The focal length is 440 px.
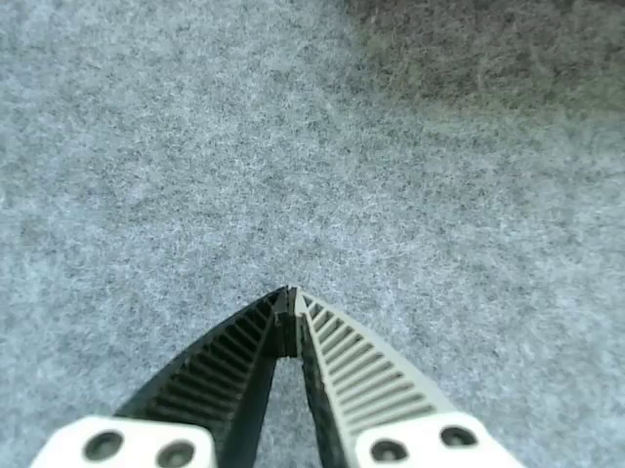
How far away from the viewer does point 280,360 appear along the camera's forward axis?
0.127 m

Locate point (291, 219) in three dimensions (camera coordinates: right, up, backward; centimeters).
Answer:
(-0.4, 0.3, -12.8)

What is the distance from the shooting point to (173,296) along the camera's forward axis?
12.6 cm

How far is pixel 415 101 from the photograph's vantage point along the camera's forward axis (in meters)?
0.131

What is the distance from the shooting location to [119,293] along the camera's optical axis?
0.414ft

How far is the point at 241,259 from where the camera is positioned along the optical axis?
0.127 m

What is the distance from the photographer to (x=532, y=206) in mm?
131

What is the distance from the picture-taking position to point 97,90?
0.422 ft

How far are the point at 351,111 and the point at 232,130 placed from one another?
3.5 centimetres

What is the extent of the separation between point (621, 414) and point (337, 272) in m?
0.094

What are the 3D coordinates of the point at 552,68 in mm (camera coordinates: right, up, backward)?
(73, 48, -132)

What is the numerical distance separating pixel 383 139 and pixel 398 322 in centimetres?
5.3

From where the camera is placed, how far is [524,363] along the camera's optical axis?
12.9 centimetres

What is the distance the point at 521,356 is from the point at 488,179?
0.171 feet

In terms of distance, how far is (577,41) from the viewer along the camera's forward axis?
133 mm

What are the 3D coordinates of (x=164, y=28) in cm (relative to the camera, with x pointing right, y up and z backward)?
(-4.1, 5.8, -13.0)

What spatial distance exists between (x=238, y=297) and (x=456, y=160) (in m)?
0.075

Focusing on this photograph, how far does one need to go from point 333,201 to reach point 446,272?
39 mm
